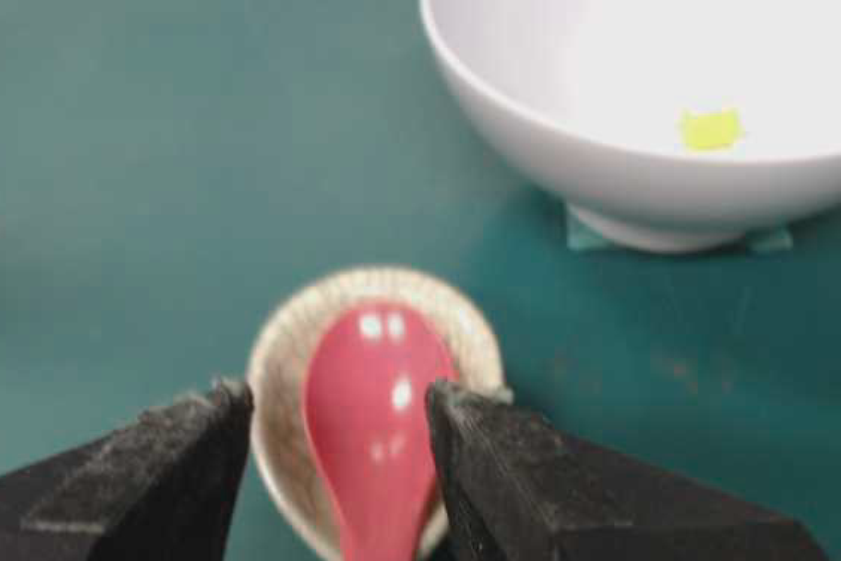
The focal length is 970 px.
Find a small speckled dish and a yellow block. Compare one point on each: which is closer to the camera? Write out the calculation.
Small speckled dish: pixel (285, 351), depth ≈ 25.2 cm
Yellow block: pixel (709, 132), depth ≈ 30.1 cm
Comparison: 25.2 < 30.1
Closer: small speckled dish
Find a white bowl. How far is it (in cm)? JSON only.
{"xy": [558, 135], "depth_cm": 22.9}
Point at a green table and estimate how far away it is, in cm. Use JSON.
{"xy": [112, 179], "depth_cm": 33.8}
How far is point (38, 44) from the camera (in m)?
0.40
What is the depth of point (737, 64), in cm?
32.5
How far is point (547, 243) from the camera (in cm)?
30.2
